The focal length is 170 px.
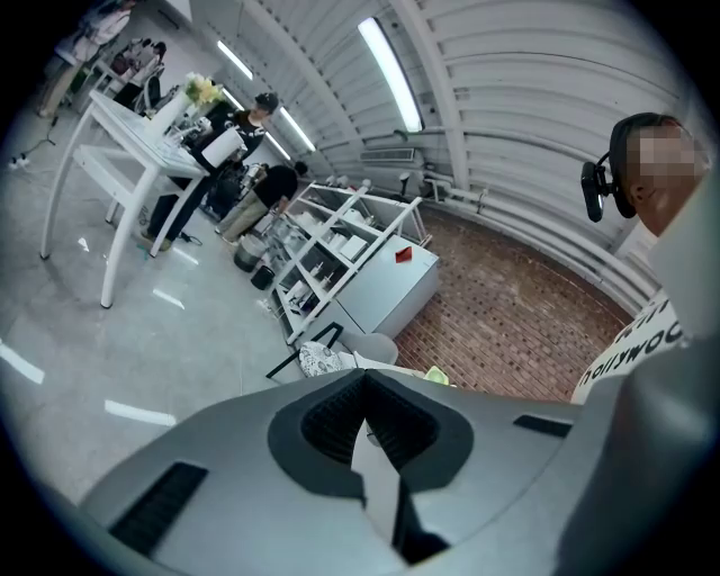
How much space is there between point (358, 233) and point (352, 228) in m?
0.13

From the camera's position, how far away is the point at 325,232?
2230 mm

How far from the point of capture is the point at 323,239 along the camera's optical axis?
2214 millimetres

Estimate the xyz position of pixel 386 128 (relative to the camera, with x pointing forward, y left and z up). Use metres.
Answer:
(2.064, -0.370, 2.423)

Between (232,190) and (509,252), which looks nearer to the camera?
(509,252)

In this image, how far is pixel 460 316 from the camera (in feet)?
5.18

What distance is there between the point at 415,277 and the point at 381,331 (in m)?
0.53

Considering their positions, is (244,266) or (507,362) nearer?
(507,362)

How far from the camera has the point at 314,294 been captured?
2.10 metres

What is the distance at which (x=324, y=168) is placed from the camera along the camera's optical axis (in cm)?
468.3

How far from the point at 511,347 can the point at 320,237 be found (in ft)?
8.17

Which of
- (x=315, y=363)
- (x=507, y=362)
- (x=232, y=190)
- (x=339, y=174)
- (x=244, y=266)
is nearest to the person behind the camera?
(x=315, y=363)

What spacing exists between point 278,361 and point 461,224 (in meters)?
2.62

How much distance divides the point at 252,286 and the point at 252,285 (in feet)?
0.11

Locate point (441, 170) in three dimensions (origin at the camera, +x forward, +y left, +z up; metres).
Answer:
(2.090, -1.161, 1.694)

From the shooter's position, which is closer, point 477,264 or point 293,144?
point 477,264

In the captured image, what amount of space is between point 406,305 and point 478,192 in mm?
1940

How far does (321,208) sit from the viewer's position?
2.60 meters

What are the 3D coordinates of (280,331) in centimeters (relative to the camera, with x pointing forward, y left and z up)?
(168.7, 87.3, -49.0)

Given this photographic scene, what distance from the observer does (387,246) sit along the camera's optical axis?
1.59 m

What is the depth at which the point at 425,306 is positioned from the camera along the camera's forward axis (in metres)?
1.80

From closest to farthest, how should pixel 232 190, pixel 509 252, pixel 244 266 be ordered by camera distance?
pixel 509 252 < pixel 244 266 < pixel 232 190

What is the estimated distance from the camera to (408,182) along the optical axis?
231.3 cm
